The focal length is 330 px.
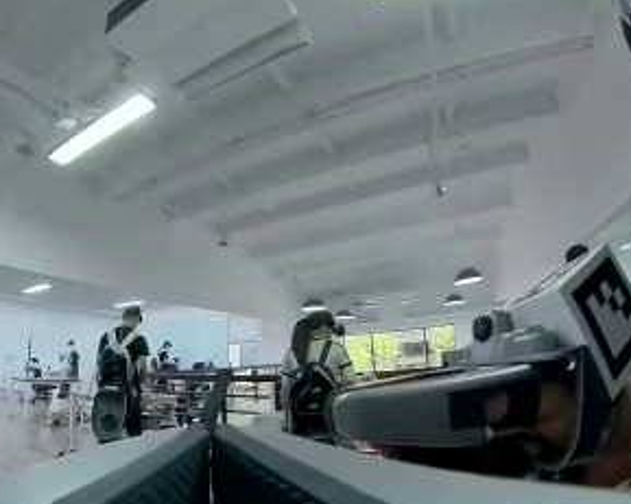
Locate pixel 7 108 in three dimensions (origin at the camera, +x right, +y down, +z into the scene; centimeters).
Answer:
(-233.8, -124.1, 177.4)

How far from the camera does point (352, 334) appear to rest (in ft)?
21.281

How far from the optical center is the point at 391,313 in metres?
6.616

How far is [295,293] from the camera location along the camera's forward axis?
6602mm

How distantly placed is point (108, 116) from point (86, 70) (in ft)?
1.676

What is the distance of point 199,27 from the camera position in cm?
149.8

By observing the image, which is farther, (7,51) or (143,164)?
(143,164)

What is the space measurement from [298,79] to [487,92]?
7.161 feet

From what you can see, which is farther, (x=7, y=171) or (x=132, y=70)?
(x=7, y=171)

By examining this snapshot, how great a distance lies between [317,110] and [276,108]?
0.414m

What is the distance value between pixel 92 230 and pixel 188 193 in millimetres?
1571

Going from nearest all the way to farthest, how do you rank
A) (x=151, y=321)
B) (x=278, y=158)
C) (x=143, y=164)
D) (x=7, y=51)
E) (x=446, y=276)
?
(x=7, y=51)
(x=143, y=164)
(x=278, y=158)
(x=151, y=321)
(x=446, y=276)

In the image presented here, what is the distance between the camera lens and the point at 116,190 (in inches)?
151.48

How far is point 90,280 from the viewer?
3.518 metres

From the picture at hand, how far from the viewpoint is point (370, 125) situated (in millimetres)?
3973

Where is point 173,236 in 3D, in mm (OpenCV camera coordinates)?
(-2346, -279, 5185)

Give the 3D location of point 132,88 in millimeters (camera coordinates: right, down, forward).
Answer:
(-1085, -1068, 1747)

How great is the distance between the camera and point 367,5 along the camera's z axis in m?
2.241

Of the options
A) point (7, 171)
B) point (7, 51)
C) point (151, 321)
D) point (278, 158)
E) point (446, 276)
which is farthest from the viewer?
point (446, 276)

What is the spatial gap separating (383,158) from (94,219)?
13.072 ft

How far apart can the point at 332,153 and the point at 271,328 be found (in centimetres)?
336.7

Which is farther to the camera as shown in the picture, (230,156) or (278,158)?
(278,158)

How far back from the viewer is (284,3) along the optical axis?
1.484 metres
